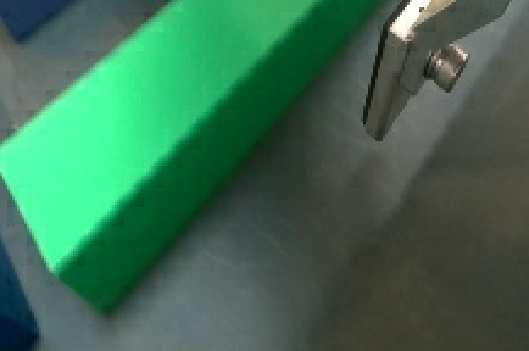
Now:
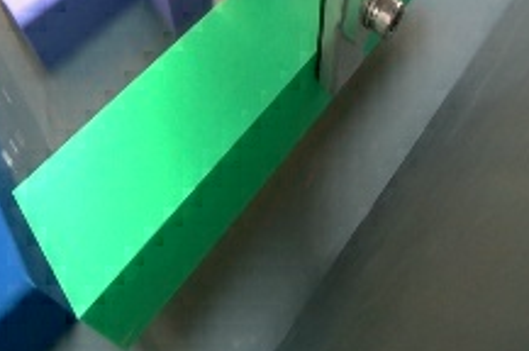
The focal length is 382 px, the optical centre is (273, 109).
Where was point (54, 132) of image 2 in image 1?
[21, 109]
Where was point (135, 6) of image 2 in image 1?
out of view
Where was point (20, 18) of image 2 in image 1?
out of view
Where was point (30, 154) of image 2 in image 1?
out of view
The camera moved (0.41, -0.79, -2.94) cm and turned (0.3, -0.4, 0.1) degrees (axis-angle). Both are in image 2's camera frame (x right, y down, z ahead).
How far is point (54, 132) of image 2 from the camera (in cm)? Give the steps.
Same point in image 1: (21, 109)
Lens distortion: small
Corrected for the turn = (21, 109) rotated by (-0.3, 0.4, -0.1) degrees = (25, 111)
Parallax in x = 25 - 54 = -29 px
Pixels from centre = 25 - 273 = -248 px
Depth = (focal length · move right - pixels from centre · move ahead) / parallax = (382 · 0.41 - (-248) · (-2.94)) / (-29) = (156.62 - 729.12) / (-29) = -572.5 / (-29) = 19.7 cm
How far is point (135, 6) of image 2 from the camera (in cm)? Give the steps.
Same point in image 1: out of view, so can't triangulate
Depth by eye ≈ 22.9 cm
